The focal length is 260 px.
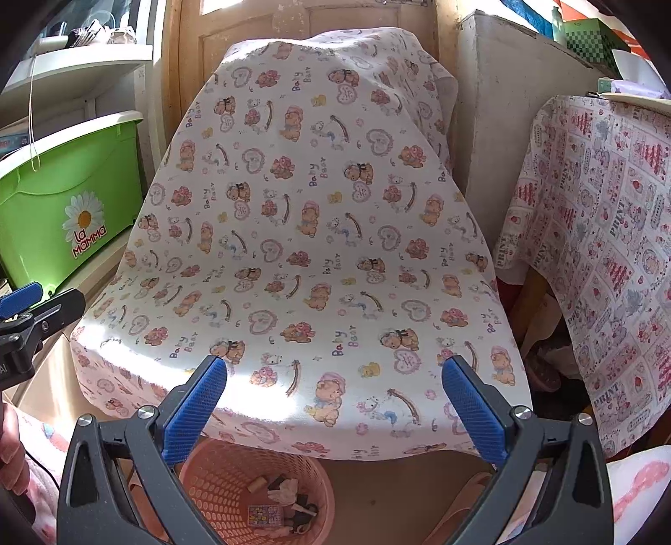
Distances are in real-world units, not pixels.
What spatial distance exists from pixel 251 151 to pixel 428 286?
0.958ft

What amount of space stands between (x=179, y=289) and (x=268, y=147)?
0.741ft

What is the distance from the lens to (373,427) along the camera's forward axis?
0.17 m

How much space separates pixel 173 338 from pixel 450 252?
38.1cm

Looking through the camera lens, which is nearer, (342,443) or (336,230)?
(342,443)

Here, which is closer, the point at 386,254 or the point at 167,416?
the point at 167,416

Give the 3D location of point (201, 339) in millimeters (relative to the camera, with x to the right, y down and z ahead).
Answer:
(-140, 60, 239)

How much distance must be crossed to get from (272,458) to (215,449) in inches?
4.81

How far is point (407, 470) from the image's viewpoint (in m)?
0.44

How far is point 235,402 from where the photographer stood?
0.610 ft

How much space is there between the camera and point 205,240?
0.36m

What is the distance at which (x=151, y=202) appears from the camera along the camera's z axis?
307mm

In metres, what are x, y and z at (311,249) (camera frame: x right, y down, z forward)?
(-0.033, -0.045, 0.352)

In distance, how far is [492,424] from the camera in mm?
61

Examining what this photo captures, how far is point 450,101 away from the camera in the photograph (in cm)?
37.4

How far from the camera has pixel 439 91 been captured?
36.1 cm

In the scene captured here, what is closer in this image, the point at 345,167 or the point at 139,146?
the point at 345,167
